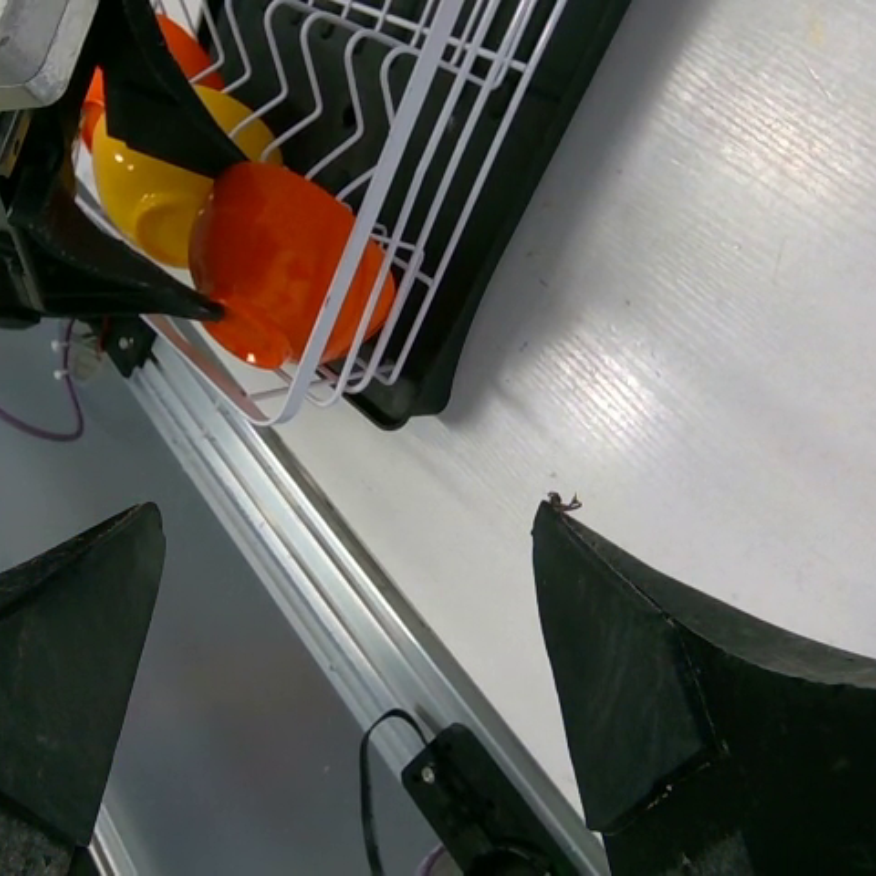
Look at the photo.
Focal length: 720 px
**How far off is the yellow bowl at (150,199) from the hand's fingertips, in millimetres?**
I estimate 294 millimetres.

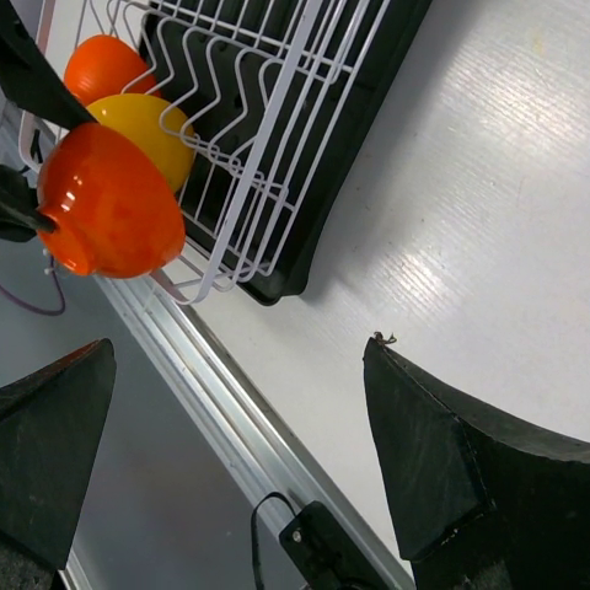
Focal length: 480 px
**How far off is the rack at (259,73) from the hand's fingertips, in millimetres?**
I estimate 317 millimetres.

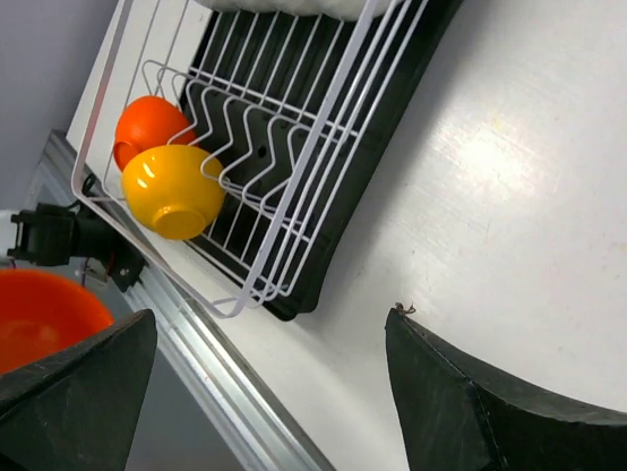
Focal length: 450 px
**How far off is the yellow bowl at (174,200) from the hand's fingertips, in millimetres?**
I estimate 319 millimetres.

